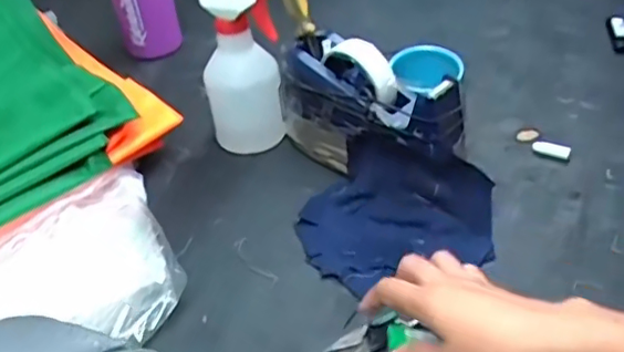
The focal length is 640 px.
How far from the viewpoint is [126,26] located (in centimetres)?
85.4

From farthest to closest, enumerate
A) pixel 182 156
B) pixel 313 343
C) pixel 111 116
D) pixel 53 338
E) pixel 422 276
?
pixel 182 156
pixel 111 116
pixel 313 343
pixel 422 276
pixel 53 338

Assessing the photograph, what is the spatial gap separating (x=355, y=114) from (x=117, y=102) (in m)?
0.236

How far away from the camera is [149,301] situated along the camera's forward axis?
0.527 meters

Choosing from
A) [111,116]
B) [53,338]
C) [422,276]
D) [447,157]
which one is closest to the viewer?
[53,338]

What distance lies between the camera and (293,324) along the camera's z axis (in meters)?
0.523

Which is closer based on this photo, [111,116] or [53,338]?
[53,338]

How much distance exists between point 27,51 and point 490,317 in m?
0.635

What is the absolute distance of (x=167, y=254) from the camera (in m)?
0.578

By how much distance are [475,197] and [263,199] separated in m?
0.207

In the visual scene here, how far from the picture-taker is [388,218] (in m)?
0.585

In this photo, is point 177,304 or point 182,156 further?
point 182,156

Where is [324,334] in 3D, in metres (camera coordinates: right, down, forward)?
(0.010, 0.126, 0.508)

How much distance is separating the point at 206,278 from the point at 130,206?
0.124 meters

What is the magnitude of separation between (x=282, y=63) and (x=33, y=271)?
1.010 ft

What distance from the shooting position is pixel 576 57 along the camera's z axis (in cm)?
80.0

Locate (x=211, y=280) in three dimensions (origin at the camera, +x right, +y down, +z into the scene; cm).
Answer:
(-8.8, 9.2, 56.2)

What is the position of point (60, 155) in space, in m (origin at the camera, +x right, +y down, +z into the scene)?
(-0.236, -0.019, 0.599)

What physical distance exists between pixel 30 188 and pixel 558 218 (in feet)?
1.586

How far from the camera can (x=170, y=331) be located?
0.526m

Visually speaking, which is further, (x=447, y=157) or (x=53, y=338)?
(x=447, y=157)

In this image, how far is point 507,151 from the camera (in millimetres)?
657

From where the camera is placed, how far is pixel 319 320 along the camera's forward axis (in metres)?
0.521
